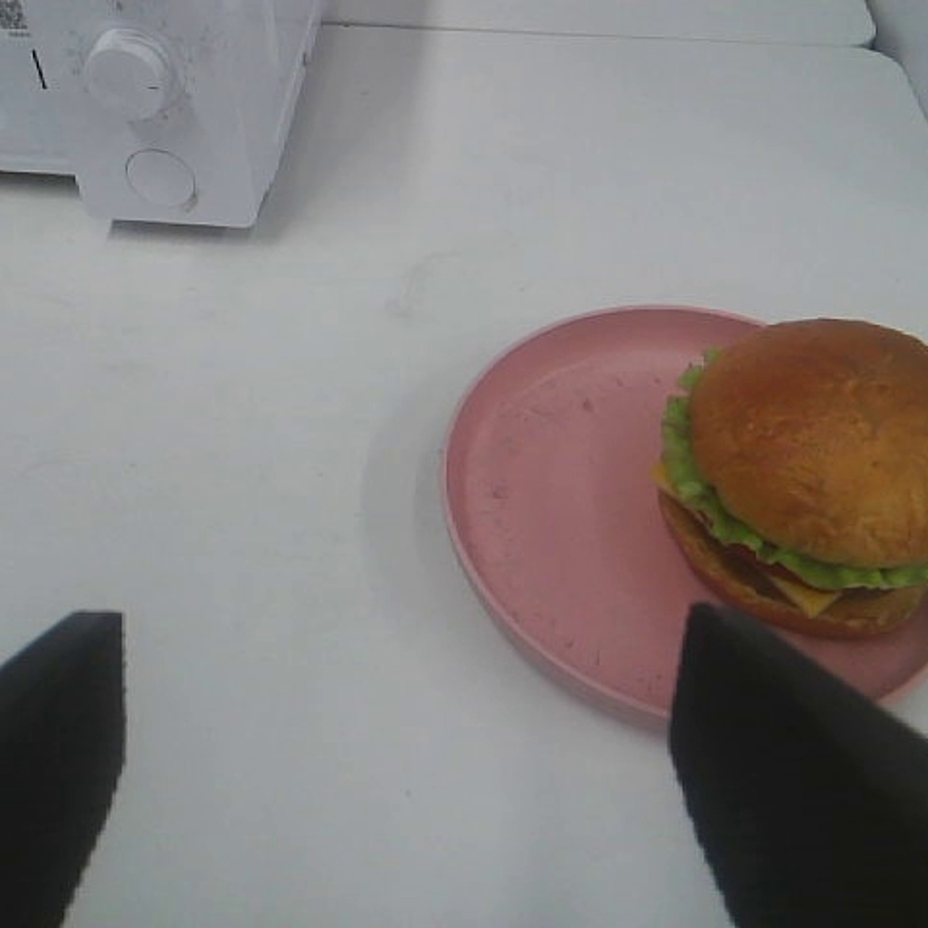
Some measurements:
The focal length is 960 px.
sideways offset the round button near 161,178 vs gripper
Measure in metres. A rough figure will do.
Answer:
0.11 metres left.
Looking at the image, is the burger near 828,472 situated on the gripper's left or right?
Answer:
Right.
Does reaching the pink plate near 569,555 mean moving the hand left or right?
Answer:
Right.
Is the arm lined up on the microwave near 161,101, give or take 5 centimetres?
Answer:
No.
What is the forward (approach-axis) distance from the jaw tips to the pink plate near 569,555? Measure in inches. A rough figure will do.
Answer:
Approx. 10 inches.
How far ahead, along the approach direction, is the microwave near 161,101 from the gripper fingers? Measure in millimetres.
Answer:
Approx. 373 millimetres.
